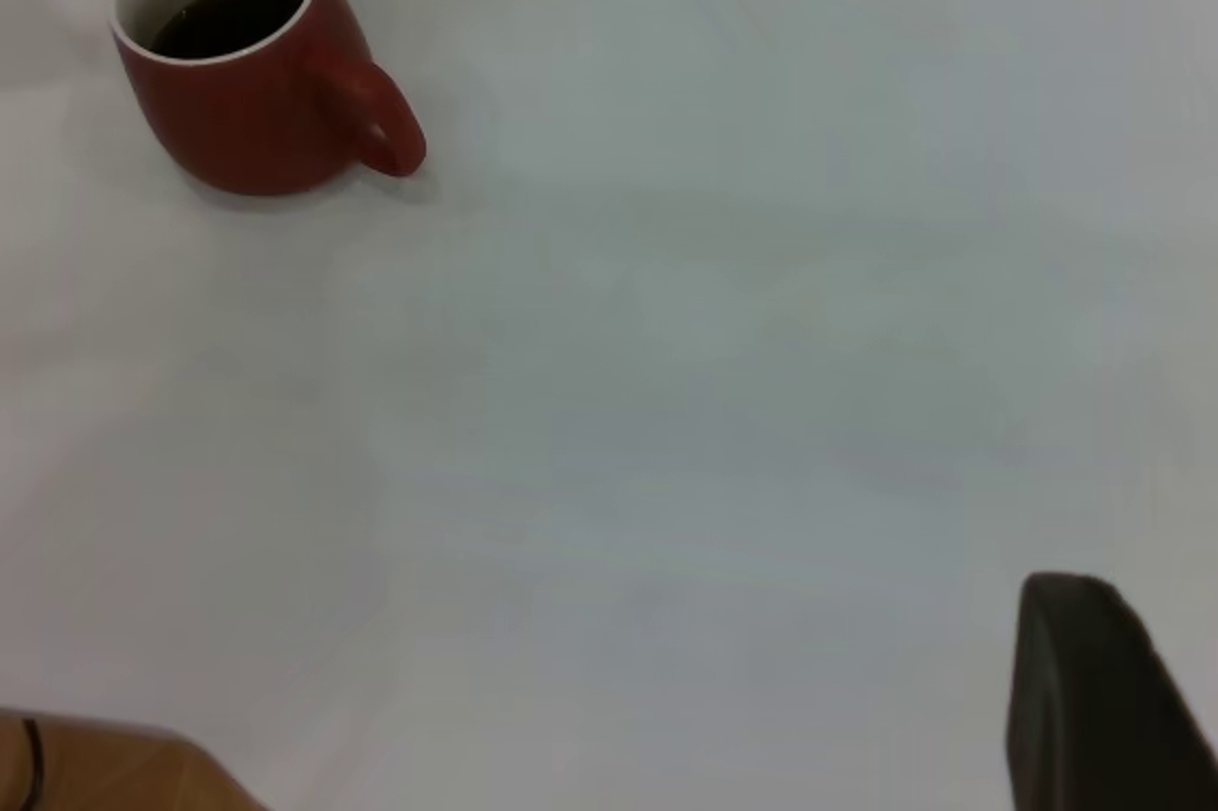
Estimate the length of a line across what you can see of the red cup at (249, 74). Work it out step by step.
Actual span: about 9.5 cm
Endpoints: (153, 130), (352, 15)
Span in the image = sqrt((352 - 153)^2 + (130 - 15)^2) = 230 px
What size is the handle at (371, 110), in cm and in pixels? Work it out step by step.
Actual span: about 6.0 cm
Endpoints: (342, 57), (407, 175)
Span in the image = sqrt((407 - 342)^2 + (175 - 57)^2) = 135 px
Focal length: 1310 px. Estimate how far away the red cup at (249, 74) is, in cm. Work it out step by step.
Distance = focal length * actual span / span in the image = 1310 * 9.5 / 230 = 54.1 cm
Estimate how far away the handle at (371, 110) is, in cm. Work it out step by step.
Distance = focal length * actual span / span in the image = 1310 * 6.0 / 135 = 58.2 cm
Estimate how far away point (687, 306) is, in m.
0.555
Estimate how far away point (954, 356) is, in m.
0.546
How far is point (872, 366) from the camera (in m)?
0.543
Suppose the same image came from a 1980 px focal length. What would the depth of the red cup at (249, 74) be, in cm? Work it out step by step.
Distance = focal length * actual span / span in the image = 1980 * 9.5 / 230 = 81.8 cm
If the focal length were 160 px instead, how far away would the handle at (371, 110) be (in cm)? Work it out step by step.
Distance = focal length * actual span / span in the image = 160 * 6.0 / 135 = 7.1 cm
